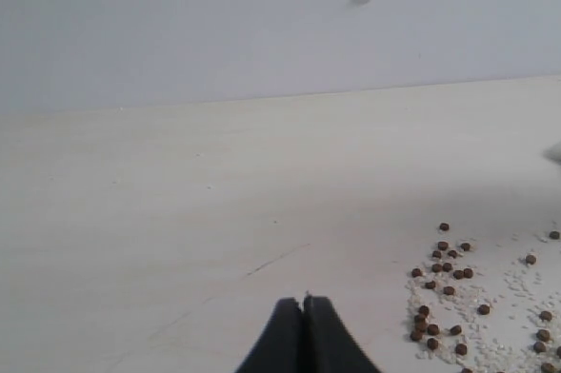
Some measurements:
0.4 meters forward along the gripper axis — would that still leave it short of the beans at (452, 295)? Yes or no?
no
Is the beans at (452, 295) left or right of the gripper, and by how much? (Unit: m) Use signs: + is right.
0.114
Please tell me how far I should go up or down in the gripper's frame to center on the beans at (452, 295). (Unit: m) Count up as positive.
-0.113
